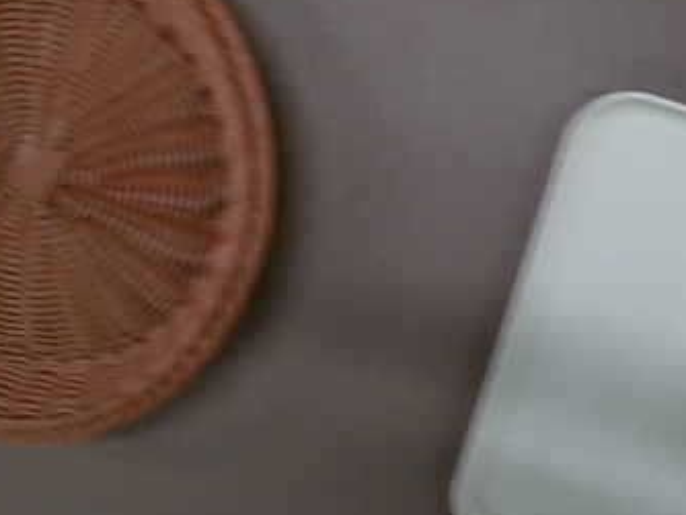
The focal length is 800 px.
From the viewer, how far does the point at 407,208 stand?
1.442 feet

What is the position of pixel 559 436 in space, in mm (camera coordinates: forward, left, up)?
(430, -121, -100)

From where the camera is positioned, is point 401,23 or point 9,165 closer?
point 401,23

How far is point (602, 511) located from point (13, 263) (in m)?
0.366

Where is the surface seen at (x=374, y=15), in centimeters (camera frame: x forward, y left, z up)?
(43.3, -1.8, 12.8)

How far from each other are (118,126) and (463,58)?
0.192m

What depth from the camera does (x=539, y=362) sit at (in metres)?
0.428

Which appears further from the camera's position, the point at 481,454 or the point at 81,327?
the point at 81,327

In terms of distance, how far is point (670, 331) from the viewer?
1.349 ft

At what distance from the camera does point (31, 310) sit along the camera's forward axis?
48.2 cm

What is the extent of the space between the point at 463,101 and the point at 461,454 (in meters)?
0.197

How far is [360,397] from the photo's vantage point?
45.6 cm

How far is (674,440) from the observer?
1.366 feet

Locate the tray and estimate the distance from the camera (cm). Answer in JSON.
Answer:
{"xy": [662, 323], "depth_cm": 41.2}

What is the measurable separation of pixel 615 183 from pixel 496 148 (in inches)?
2.60

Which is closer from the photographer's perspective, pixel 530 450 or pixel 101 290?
pixel 530 450

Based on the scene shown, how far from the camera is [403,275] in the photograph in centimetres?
44.4

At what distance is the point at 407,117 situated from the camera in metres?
0.435
